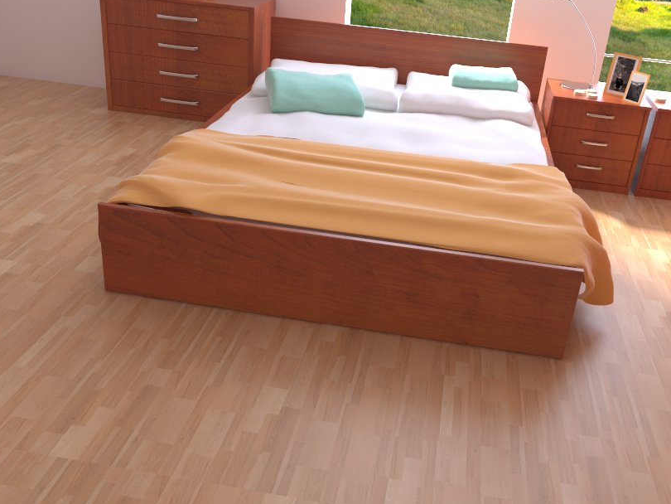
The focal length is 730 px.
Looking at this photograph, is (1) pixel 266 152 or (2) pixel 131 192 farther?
(1) pixel 266 152

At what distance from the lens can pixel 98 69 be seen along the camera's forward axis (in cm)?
441

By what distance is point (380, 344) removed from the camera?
85.4 inches

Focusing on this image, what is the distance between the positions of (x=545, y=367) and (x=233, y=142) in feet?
4.42

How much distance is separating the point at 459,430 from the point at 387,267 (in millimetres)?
523

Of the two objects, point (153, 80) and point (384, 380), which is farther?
point (153, 80)

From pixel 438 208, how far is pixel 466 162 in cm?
40

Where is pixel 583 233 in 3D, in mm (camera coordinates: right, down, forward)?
(752, -57, 2198)

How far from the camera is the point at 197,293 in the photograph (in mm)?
2285

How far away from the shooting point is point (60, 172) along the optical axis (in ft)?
10.5

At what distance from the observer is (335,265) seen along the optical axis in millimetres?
2156

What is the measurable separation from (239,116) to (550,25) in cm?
184

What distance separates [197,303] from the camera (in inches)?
90.6

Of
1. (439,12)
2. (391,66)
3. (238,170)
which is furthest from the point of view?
(439,12)

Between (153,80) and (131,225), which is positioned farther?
(153,80)

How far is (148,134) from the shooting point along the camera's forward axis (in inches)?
147

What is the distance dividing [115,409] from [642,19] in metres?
5.14

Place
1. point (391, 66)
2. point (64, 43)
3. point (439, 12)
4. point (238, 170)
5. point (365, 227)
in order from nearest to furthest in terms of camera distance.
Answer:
point (365, 227)
point (238, 170)
point (391, 66)
point (64, 43)
point (439, 12)

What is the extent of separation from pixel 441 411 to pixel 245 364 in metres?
0.55

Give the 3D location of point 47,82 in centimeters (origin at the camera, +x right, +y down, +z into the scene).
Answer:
(-172, -101, 447)

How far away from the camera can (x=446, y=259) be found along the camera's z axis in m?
2.08

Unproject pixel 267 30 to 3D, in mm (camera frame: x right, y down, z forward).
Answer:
(-362, -1192, 3977)

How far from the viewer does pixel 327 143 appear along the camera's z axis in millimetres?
2727
